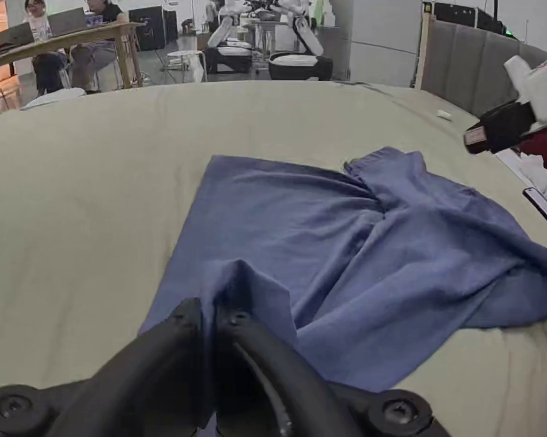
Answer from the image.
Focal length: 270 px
Prompt: Work out whether point (256, 58) or point (310, 386) is the more distant one. Tell me briefly.
Response: Point (256, 58) is the farther one.

Prompt: Compute the depth of point (266, 140) in camera coordinates. (Unit: inches) Tell me briefly.
Response: Depth: 18.8 in.

Prompt: Is point (160, 265) more in the foreground than point (328, 72)? (yes/no)
Response: yes

Prompt: How far is point (266, 140) from point (256, 58) in inches? Tell me briefly.
Response: Close to 140.8 in.

Prompt: I'm checking: point (232, 24) further than 60 in from the camera? (yes/no)
Response: yes

Prompt: Work out how far point (188, 121) is from the camera's viewpoint. (Unit: inches) Tell me briefly.
Response: Point (188, 121) sits about 20.8 in away.

Prompt: distance point (232, 24) and point (328, 72)
(Unit: inches) Tell me briefly.
Response: Around 58.4 in, point to point.

